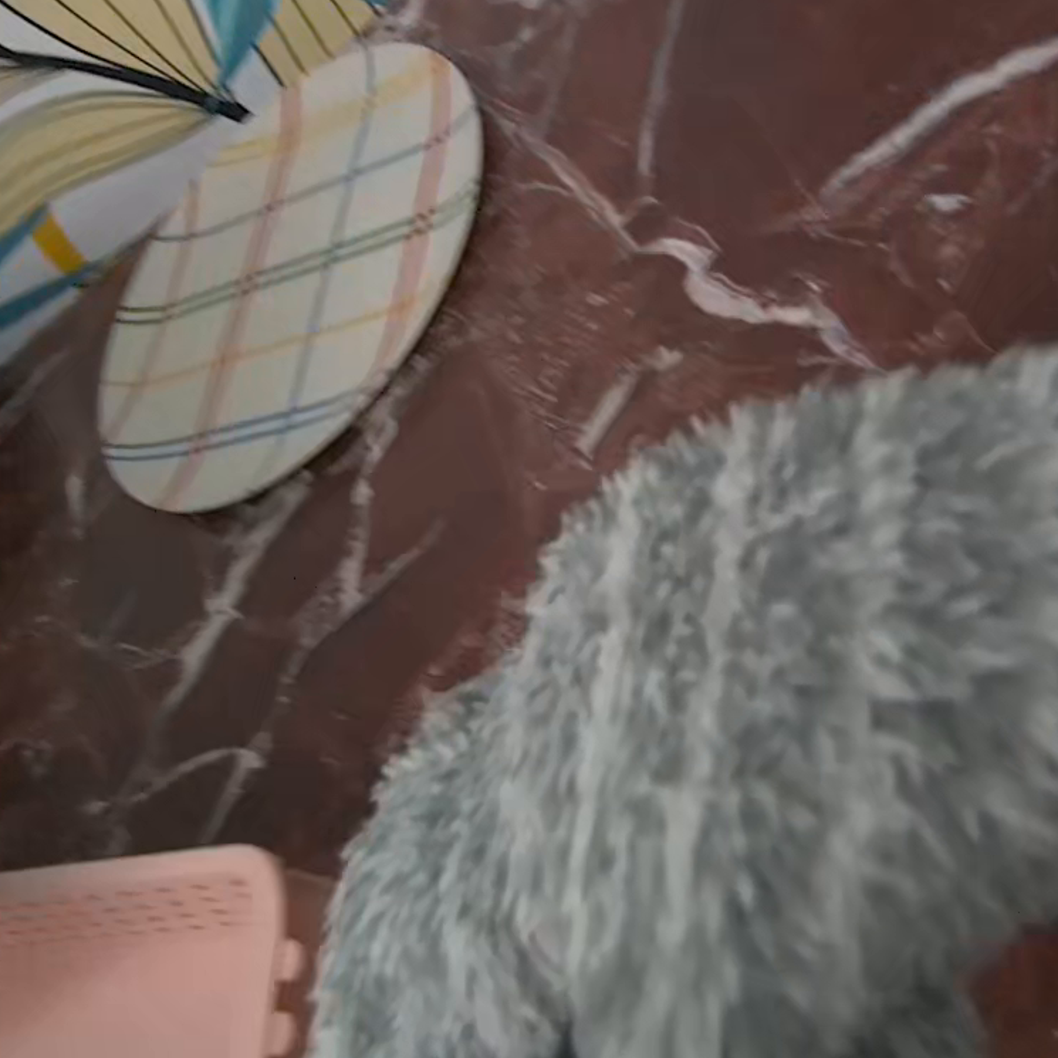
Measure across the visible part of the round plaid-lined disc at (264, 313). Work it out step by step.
Physical span ≈ 25.3 cm
Edges: (125, 488), (459, 70)
Span in the image = √((459 - 125)² + (488 - 70)²) = 535 px
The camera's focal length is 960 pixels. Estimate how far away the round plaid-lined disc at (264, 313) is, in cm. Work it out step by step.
Depth = focal length · physical span / span in the image = 960 · 25.3 / 535 = 45.4 cm
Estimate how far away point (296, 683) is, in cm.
37.4
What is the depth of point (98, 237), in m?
0.63
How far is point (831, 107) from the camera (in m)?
0.35
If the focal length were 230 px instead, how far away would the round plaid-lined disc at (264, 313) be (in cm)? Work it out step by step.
Depth = focal length · physical span / span in the image = 230 · 25.3 / 535 = 10.9 cm
